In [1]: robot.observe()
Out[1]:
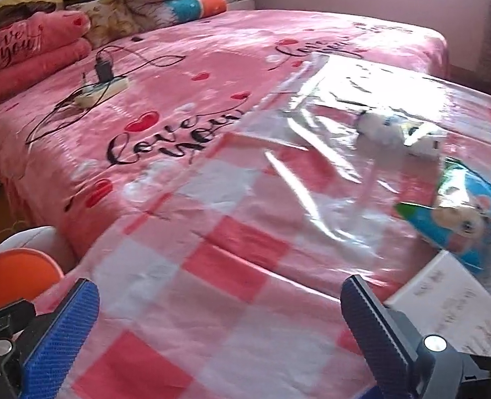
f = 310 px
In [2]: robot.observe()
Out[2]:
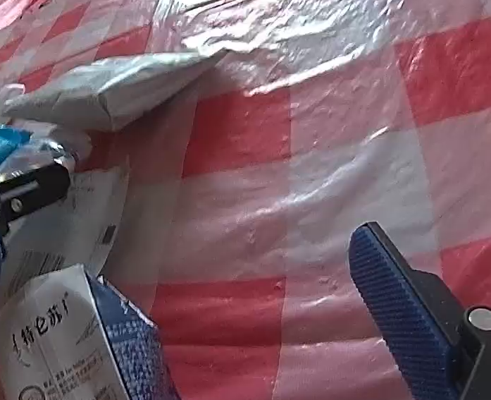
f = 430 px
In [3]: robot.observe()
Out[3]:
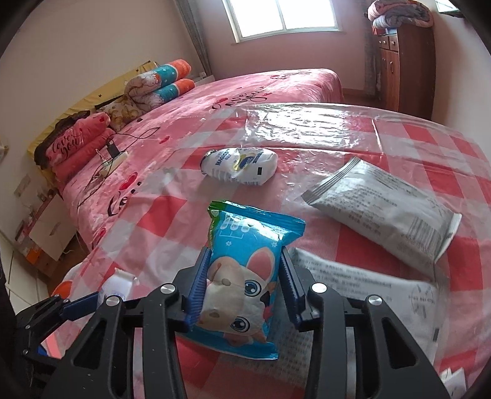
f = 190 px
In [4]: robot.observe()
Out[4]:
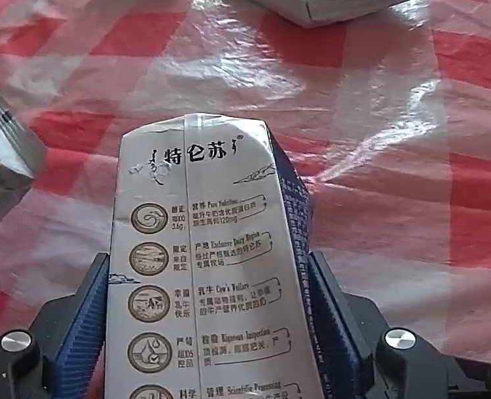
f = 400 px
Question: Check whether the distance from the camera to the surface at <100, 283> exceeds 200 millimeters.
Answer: Nope

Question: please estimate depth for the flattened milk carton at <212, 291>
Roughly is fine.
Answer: 105 millimeters

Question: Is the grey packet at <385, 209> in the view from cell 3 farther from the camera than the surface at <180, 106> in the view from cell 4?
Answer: Nope

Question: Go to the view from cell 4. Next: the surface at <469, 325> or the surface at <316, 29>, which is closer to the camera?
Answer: The surface at <469, 325>

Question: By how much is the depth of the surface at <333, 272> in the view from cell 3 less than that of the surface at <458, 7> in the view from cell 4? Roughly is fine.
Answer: 134 millimeters

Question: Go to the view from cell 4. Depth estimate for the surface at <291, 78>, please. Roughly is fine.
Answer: 211 millimeters

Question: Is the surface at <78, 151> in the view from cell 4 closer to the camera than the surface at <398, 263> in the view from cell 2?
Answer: Nope

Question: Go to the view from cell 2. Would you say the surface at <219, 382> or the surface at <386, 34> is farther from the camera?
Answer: The surface at <386, 34>

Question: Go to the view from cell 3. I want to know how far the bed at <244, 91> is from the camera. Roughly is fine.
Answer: 939 millimeters

